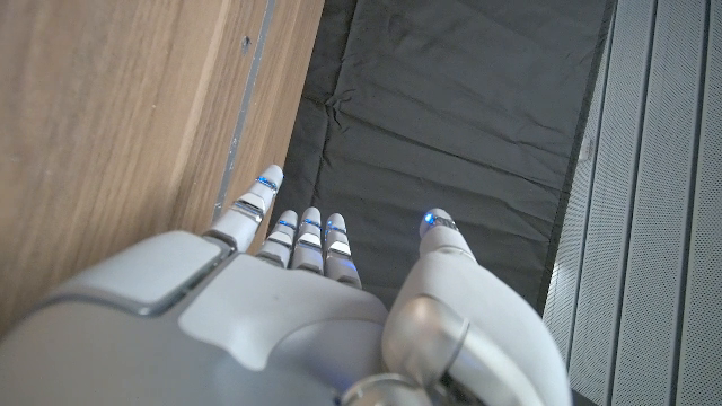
> Guess how far the point at (72, 21) is from the lens. Use cm. Digits only.
10.0
> I need the actual distance from the point at (590, 193) to the point at (72, 21), not the on-screen one. Use cm. Digits only.
191.4
> Can you tell how far the point at (146, 109) is from the camera, in cm? Digits only.
14.2
